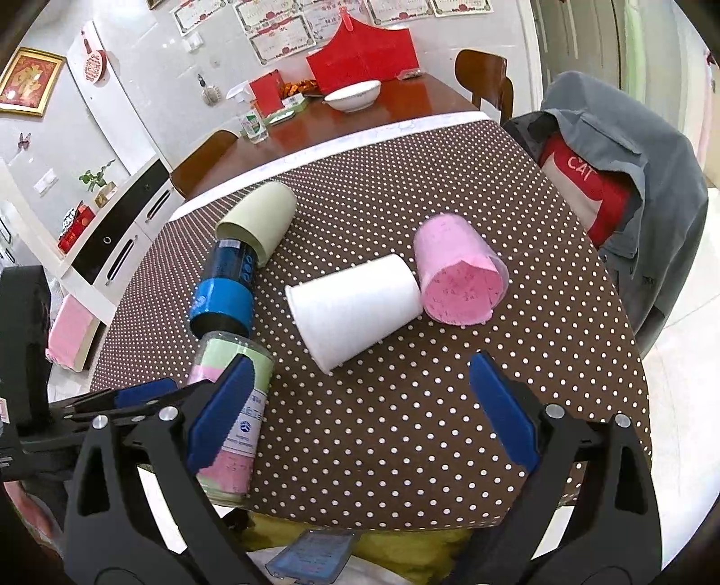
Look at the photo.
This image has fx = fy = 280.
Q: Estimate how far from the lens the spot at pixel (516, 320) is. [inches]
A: approximately 8 in
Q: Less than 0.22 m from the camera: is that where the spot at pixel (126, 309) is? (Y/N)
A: N
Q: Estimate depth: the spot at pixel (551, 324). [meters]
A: approximately 0.18 m
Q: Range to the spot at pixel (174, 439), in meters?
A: approximately 0.05 m
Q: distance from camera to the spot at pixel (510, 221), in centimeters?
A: approximately 25 cm
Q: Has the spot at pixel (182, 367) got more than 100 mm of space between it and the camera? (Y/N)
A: Y
